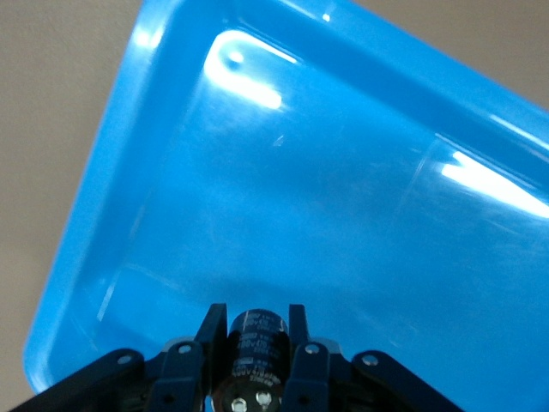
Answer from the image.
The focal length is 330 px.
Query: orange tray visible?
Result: No
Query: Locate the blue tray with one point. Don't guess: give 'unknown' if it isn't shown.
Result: (343,190)
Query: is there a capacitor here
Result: Yes
